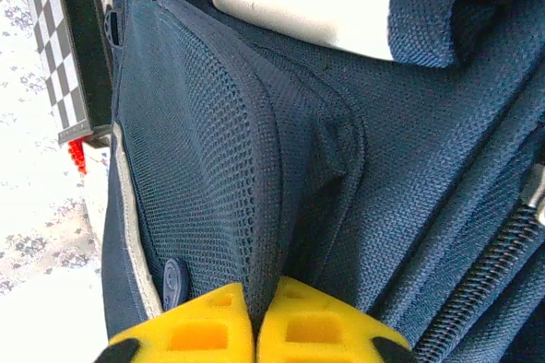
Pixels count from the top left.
> Does the extended centerline of the gripper come within 2.8cm of the bag at (377, 181)? Yes or no?
no
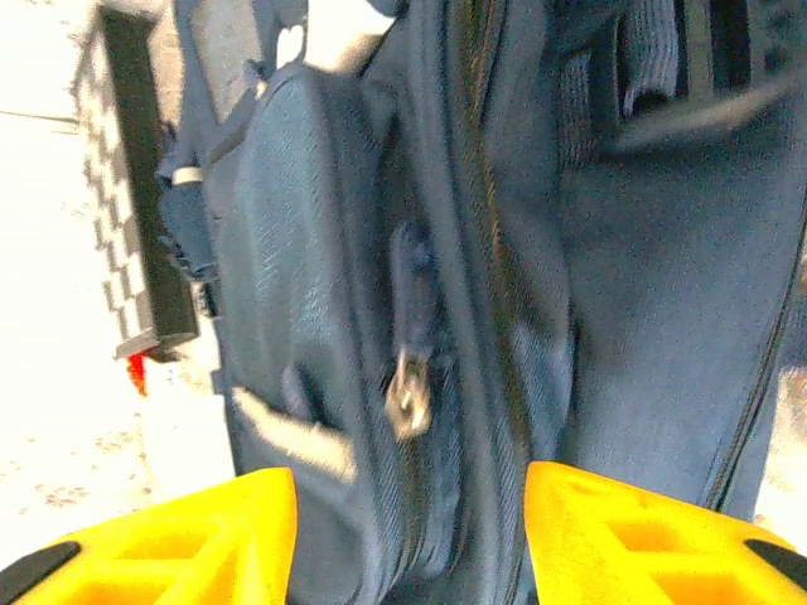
> Does the extended centerline of the gripper come within 3cm of the bag at (517, 214)? Yes or no?
no
